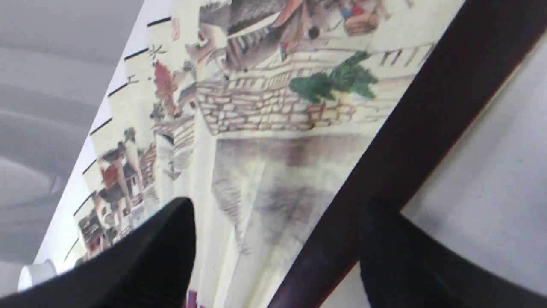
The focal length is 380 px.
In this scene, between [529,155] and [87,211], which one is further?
[87,211]

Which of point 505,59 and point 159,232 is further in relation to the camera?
point 505,59

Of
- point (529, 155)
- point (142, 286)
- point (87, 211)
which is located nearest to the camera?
point (142, 286)

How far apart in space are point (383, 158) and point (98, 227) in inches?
12.12

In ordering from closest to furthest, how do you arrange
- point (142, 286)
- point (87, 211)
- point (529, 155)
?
point (142, 286), point (529, 155), point (87, 211)

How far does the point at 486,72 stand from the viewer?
124 millimetres

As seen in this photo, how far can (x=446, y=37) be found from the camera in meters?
0.128

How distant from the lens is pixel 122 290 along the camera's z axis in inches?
2.66

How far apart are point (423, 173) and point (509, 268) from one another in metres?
0.039

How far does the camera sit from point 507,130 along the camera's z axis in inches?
4.67

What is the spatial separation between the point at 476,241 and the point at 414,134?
40mm

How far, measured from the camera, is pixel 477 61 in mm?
125

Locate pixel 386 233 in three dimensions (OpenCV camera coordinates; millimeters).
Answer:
(28, 23, 96)

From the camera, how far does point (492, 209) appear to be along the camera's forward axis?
120mm

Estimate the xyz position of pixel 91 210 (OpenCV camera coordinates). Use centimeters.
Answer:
(-18.1, 6.7, 37.9)

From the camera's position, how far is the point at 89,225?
0.380m

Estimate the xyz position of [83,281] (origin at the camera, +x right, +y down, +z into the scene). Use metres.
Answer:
(-0.034, 0.025, 0.069)

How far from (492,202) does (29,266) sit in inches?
23.95

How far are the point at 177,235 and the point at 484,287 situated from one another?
0.233 ft

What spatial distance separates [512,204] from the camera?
0.381 feet

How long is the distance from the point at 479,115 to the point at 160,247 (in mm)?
107

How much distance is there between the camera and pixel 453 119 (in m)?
0.131

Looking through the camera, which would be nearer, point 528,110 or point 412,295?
point 412,295
